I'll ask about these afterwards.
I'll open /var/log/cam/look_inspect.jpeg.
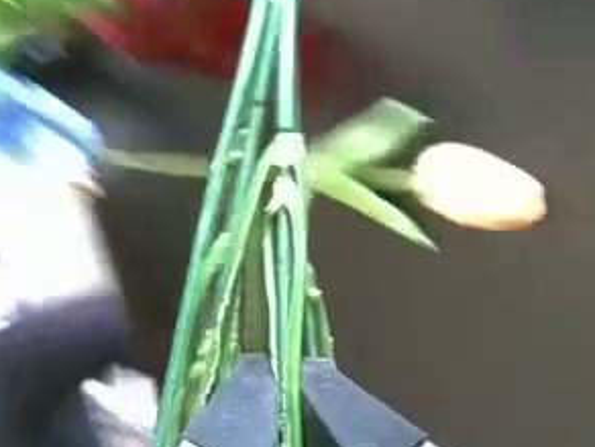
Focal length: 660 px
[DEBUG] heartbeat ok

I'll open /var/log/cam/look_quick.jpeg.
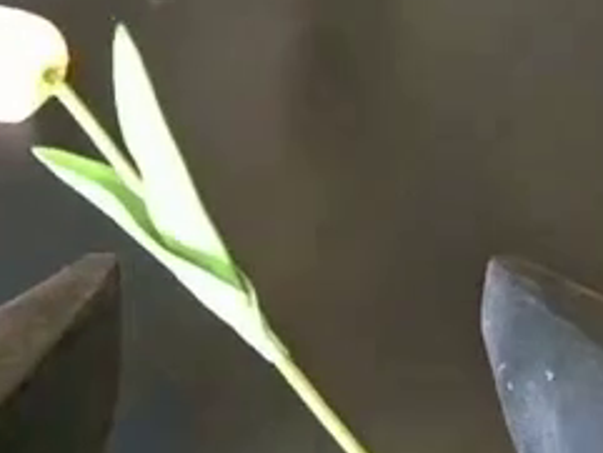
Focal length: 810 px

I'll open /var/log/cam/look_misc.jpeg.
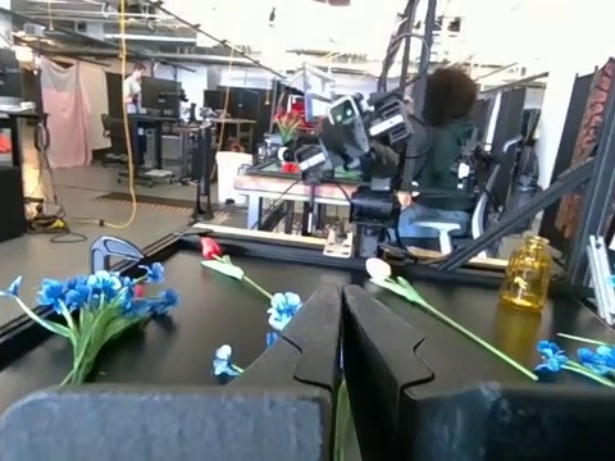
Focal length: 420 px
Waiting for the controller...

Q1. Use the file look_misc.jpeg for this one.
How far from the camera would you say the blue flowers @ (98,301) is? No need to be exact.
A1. 0.48 m.

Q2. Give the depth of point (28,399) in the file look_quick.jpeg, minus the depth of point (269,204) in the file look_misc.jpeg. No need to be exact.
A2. -1.96 m.

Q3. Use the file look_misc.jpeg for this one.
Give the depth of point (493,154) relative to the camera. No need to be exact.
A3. 1.91 m.

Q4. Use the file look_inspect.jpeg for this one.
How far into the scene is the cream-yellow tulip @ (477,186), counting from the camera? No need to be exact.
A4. 0.35 m.

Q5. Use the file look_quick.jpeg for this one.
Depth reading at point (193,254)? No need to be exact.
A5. 0.26 m.

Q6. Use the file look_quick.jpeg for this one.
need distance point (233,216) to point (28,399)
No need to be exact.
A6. 0.21 m.

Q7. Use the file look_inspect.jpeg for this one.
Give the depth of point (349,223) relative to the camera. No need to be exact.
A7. 0.40 m.

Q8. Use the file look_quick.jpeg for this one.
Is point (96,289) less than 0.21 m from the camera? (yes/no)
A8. Yes.

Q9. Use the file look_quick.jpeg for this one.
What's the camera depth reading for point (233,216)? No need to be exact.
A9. 0.28 m.

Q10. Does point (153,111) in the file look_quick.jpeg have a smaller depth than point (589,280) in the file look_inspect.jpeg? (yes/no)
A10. Yes.

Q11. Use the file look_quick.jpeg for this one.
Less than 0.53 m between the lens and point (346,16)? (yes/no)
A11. Yes.

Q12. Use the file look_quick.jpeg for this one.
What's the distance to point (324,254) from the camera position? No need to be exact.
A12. 0.28 m.

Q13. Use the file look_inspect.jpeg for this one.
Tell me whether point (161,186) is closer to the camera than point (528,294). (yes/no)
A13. No.

